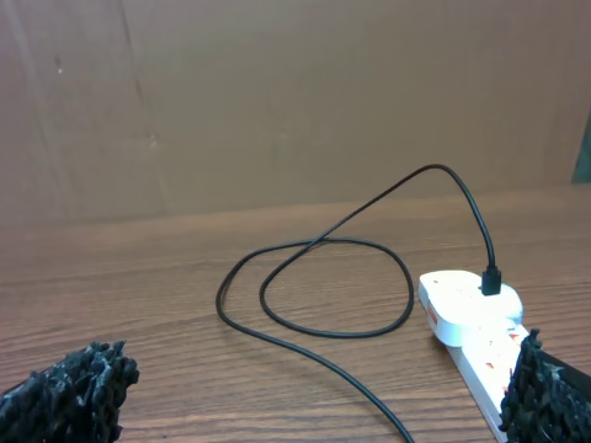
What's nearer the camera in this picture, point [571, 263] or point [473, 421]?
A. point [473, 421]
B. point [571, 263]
A

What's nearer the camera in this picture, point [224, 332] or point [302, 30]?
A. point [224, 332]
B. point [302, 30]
A

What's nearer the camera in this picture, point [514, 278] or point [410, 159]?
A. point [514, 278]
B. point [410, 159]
A

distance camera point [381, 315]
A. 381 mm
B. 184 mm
A

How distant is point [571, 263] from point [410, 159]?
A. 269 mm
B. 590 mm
A

